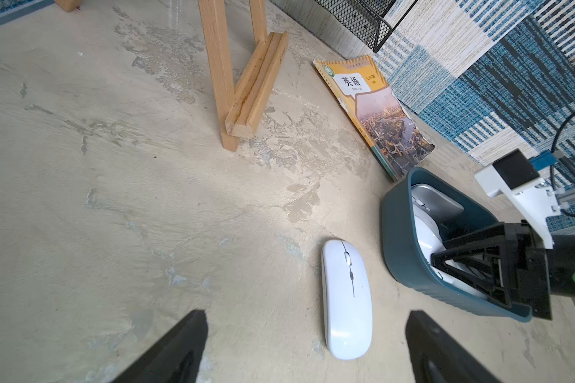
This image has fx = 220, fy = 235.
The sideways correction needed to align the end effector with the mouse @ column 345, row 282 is 0.036 m right.
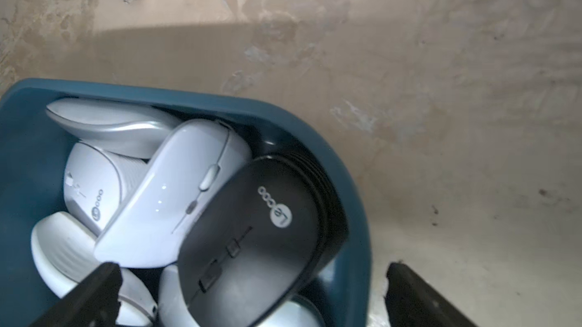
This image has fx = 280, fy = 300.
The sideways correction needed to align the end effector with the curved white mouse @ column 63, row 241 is 0.121 m left.
